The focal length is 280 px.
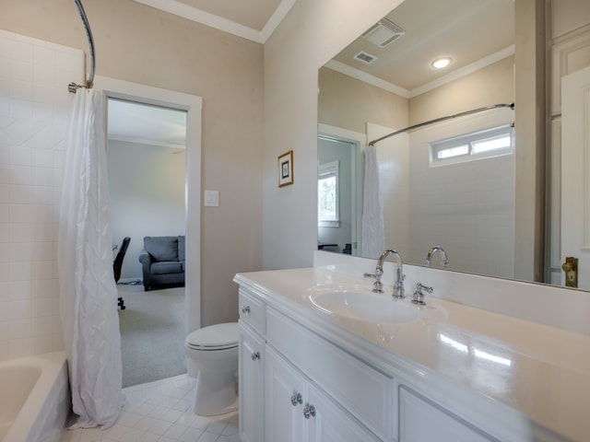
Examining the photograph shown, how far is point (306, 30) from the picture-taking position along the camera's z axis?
5.96 feet

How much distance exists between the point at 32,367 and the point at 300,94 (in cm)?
228

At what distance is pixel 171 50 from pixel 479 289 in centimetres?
239

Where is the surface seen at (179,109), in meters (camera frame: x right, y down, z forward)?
(-0.87, -0.84, 2.11)

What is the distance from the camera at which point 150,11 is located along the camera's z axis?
6.48ft

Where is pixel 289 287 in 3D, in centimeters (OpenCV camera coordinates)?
(-2, 27, 113)

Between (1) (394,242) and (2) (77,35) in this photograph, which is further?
(2) (77,35)

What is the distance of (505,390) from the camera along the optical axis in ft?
1.43

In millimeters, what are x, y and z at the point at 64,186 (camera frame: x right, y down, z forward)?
(-1341, -201, 1631)

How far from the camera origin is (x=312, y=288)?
44.6 inches

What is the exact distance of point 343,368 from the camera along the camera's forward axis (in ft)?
2.35

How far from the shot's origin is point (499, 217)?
919 millimetres

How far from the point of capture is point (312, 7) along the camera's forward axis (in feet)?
5.72

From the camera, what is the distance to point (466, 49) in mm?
1015

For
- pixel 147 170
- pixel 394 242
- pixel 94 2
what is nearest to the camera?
pixel 394 242

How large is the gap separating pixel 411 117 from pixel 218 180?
1.50m

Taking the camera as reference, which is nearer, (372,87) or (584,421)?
(584,421)

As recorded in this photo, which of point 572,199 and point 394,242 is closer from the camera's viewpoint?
point 572,199

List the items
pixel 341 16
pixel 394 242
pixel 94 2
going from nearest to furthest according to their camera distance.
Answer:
1. pixel 394 242
2. pixel 341 16
3. pixel 94 2

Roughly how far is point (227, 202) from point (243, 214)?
17 cm

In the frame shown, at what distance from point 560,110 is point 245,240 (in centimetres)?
198

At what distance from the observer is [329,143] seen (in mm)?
1631

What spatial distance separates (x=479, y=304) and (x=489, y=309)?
3 cm
